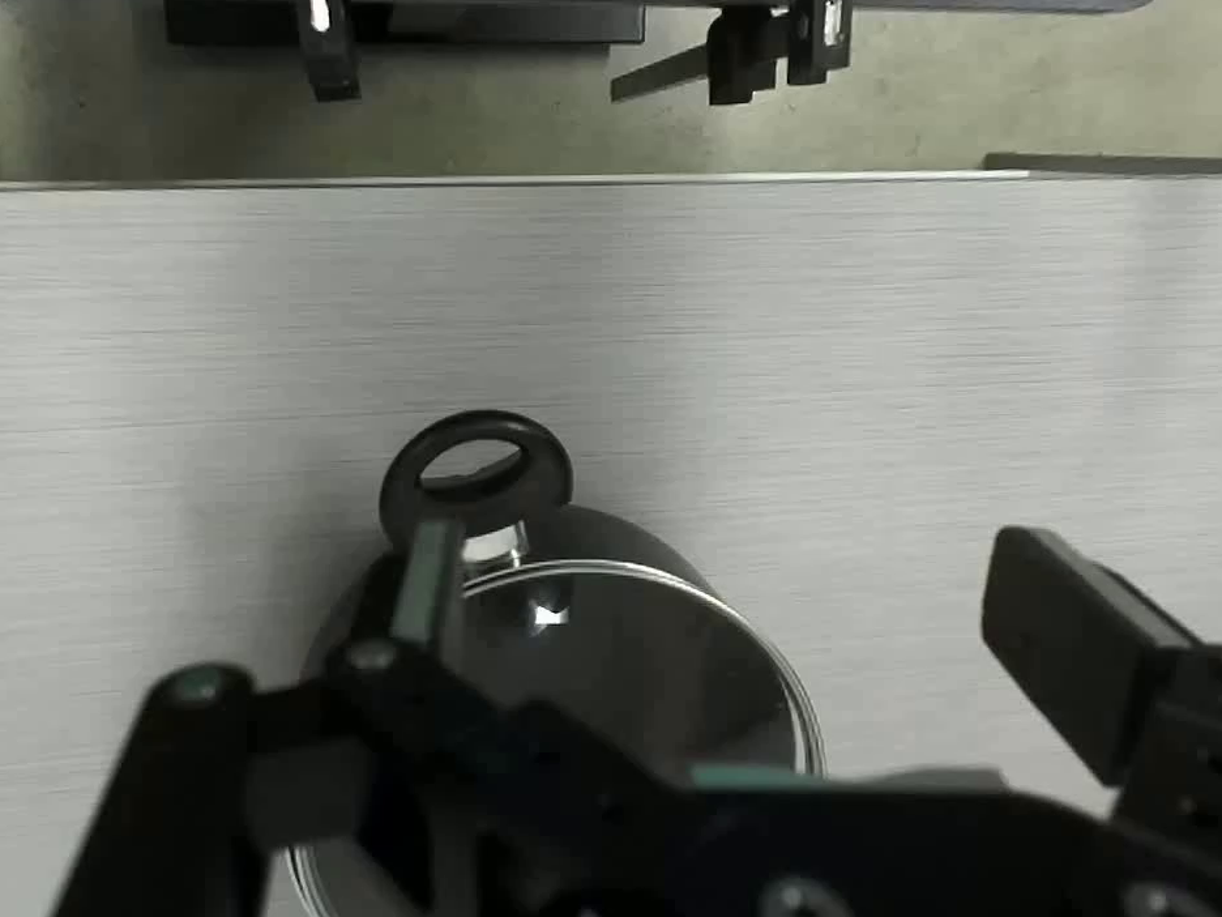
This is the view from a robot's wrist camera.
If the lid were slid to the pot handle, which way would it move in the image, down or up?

Up.

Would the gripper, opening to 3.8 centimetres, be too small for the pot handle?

Yes.

